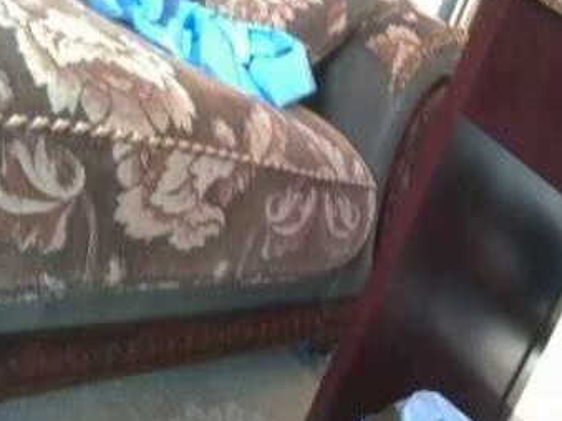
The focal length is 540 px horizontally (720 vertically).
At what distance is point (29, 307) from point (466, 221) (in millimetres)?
625

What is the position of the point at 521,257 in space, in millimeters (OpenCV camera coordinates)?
(466, 67, 990)

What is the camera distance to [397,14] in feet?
4.58

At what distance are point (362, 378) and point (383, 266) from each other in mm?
125

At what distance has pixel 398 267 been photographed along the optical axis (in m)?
0.67

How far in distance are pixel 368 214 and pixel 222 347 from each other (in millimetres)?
381

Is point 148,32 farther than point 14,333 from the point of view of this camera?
Yes

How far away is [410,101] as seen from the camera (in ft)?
4.17

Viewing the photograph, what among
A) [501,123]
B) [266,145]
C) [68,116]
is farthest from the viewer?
[266,145]

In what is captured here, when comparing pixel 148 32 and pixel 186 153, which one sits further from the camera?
pixel 148 32

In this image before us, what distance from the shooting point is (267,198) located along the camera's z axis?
95.4 cm

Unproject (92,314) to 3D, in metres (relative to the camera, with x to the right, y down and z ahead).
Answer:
(-0.289, 0.123, 0.897)

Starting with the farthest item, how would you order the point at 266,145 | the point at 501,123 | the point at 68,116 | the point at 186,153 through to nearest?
1. the point at 266,145
2. the point at 186,153
3. the point at 68,116
4. the point at 501,123

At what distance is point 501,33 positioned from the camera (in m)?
0.60

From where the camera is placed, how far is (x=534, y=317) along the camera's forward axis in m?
1.25

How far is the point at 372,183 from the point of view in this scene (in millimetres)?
1218

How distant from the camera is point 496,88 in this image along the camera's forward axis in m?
0.60

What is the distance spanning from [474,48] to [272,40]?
2.030ft

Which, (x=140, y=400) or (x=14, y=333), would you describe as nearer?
(x=14, y=333)

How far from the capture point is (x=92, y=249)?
745 mm

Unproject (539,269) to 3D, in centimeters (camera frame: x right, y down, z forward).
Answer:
(56.4, 9.5, 110.6)

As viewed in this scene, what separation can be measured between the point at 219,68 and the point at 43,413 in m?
0.55

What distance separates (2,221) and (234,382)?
66.9cm
